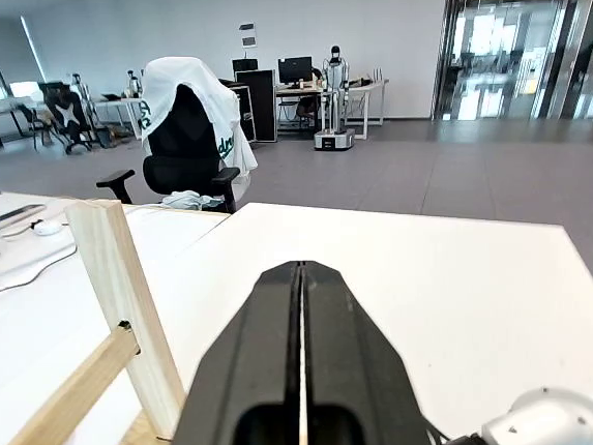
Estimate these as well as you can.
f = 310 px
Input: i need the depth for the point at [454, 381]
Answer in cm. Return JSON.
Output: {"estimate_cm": 29.5}
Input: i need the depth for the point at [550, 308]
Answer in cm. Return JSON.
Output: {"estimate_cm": 36.7}
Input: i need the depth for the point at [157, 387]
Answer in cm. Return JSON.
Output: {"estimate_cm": 21.0}
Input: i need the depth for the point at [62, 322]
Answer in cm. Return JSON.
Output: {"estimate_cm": 40.4}
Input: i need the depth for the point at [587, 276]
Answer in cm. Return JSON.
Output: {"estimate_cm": 41.0}
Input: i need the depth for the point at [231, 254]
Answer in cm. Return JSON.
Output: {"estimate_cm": 51.9}
